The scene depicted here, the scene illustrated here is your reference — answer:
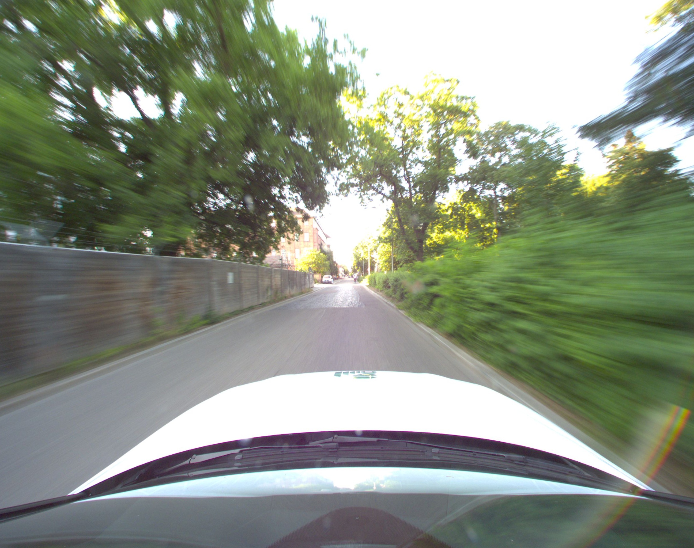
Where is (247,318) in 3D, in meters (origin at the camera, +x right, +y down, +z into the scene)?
(-4.37, 1.89, 10.86)

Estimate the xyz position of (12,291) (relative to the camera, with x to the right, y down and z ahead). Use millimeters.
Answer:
(-5037, 277, 3849)

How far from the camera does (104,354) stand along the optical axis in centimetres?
522

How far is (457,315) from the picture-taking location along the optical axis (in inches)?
195

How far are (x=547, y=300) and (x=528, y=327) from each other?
0.44 m

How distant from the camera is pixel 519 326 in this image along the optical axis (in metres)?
3.02

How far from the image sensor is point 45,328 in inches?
170

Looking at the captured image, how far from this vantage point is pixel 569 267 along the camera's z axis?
292 centimetres

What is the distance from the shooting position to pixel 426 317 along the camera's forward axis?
7694 mm

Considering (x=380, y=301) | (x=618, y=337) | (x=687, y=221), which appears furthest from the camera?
(x=380, y=301)

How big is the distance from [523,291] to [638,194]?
9.30ft

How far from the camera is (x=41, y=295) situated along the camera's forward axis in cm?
425

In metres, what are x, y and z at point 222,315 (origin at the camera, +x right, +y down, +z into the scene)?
(-4.85, 1.60, 9.71)

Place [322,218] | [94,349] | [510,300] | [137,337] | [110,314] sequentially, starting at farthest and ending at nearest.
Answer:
[322,218], [137,337], [110,314], [94,349], [510,300]

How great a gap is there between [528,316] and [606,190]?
2.76 metres

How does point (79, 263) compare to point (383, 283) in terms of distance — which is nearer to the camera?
point (79, 263)

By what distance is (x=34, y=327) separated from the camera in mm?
4145

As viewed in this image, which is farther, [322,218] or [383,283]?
[383,283]

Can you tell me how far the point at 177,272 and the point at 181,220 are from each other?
5.47 feet

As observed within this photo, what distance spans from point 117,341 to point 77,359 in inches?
35.0

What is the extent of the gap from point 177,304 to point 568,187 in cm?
994

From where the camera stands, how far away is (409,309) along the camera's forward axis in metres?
10.5

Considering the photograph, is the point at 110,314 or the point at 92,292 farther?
the point at 110,314
